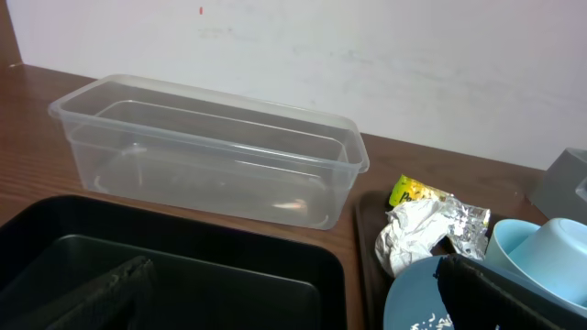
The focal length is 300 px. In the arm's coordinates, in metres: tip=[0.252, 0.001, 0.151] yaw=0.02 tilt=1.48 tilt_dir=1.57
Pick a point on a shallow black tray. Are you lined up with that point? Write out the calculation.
Shallow black tray: at (243, 280)
Going straight down, the gripper lands: below the image
Gap right in the image ≈ -0.013 m
Gap up in the image ≈ 0.116 m
Image right, in the arm's axes = (cos(yaw), sin(yaw)) = (cos(0.02), sin(0.02)) = (1.000, 0.020)
Image up, in the arm's axes = (-sin(yaw), cos(yaw)) = (-0.020, 1.000)
Move = gap right × image right + gap up × image up = -0.013 × (1.000, 0.020) + 0.116 × (-0.020, 1.000) = (-0.015, 0.116) m
Goal = tip + move = (0.252, 0.001) + (-0.015, 0.116) = (0.237, 0.117) m
Distance to move = √((-0.015)² + 0.116²) = 0.117 m
Lined up (within 0.02 m)? 0.117 ≥ 0.02, so no
